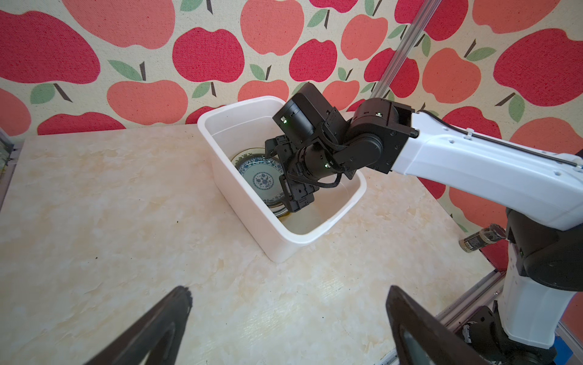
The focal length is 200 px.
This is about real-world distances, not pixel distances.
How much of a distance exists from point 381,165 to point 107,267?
1.661ft

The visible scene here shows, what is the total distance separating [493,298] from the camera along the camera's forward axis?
53.9cm

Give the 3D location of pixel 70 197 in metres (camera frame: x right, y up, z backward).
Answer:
(-0.472, -0.039, -0.442)

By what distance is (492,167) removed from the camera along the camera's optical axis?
209 mm

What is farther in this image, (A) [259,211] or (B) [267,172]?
(B) [267,172]

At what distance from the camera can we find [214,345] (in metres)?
0.357

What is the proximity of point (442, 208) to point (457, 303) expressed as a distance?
292 mm

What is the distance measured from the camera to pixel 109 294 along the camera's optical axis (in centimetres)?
36.2

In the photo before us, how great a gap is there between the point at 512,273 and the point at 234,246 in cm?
47.6

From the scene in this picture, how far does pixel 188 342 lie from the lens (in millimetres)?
351

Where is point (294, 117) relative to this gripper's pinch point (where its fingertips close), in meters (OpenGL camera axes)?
(0.011, 0.126, -0.170)

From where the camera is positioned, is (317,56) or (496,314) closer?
(496,314)

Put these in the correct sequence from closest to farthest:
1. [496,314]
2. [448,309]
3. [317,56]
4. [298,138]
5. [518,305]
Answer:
[298,138] → [518,305] → [496,314] → [448,309] → [317,56]

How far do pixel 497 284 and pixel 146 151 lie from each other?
103.4cm

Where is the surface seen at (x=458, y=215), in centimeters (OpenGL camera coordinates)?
(61.2, -12.2, -72.4)

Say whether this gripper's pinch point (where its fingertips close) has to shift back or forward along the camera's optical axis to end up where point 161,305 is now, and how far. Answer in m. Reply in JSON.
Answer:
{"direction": "back", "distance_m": 0.017}

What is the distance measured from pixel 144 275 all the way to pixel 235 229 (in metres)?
0.188

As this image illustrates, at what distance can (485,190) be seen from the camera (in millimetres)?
226

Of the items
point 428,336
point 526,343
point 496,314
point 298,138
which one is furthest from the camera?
point 496,314

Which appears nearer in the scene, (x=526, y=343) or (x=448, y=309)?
(x=526, y=343)

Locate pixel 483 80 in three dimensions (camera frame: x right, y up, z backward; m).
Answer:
(0.587, 0.273, -0.604)

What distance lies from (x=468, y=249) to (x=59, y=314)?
954 mm

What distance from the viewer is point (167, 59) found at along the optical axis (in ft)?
1.697

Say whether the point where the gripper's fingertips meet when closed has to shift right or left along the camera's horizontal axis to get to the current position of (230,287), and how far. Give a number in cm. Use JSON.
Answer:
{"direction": "left", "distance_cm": 11.4}

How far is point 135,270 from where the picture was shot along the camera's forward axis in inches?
15.42

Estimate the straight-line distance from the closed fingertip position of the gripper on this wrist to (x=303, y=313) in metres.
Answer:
0.386

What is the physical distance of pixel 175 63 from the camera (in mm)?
531
